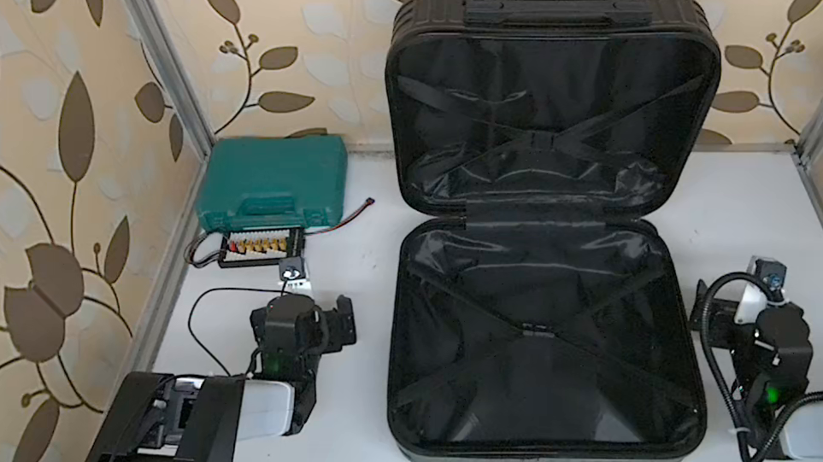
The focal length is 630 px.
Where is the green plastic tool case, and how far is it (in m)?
(249, 183), 1.133 m
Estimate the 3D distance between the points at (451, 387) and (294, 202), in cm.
42.8
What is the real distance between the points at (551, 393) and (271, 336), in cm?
41.0
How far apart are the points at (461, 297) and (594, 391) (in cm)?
23.1
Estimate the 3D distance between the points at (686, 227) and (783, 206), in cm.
20.2
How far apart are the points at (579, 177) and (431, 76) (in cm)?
31.0
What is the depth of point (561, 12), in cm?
73.8
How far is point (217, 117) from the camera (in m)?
1.229
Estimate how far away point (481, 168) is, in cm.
103.2
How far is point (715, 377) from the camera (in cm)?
73.6
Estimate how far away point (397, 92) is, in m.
0.804
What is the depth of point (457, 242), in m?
1.009
